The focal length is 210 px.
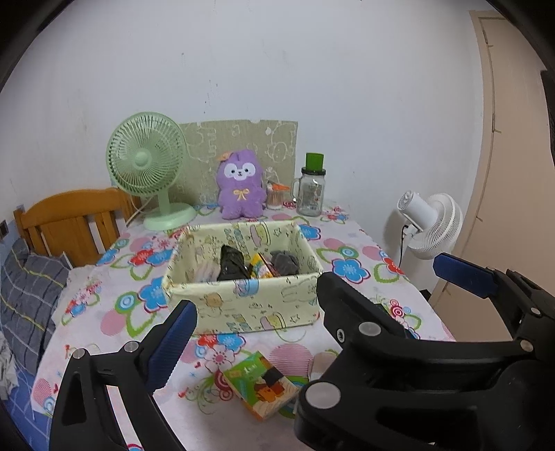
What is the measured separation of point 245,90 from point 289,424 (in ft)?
2.543

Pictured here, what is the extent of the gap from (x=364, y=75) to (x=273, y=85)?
1.116 ft

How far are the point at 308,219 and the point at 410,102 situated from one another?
2.225 feet

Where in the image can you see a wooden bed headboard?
[69,222]

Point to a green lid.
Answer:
(314, 161)

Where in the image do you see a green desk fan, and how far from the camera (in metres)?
(149, 166), 0.406 metres

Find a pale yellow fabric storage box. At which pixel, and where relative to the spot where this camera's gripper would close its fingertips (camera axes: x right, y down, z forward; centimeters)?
(242, 305), offset (-4.4, 3.9, 11.1)

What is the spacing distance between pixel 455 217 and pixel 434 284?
87.9cm

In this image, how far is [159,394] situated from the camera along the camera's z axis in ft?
0.586

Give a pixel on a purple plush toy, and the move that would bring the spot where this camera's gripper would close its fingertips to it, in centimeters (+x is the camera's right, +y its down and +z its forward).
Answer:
(239,184), offset (-11.2, -19.8, 44.7)

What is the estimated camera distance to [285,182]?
71.7 centimetres

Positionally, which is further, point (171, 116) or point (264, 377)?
point (171, 116)

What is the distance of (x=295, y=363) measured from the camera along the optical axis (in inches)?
9.49

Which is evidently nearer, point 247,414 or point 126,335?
point 247,414

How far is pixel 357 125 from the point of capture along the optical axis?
2.121ft

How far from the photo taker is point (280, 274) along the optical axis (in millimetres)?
317

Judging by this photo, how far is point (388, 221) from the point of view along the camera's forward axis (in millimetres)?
870

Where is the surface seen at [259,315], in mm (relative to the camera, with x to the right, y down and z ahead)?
(-25, 92, 258)

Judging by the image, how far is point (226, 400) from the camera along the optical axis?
0.190 meters

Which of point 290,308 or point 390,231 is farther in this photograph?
point 390,231

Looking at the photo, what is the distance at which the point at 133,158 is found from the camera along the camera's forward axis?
37.9 cm

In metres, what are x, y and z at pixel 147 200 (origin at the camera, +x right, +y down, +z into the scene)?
(-0.473, -0.153, 0.651)
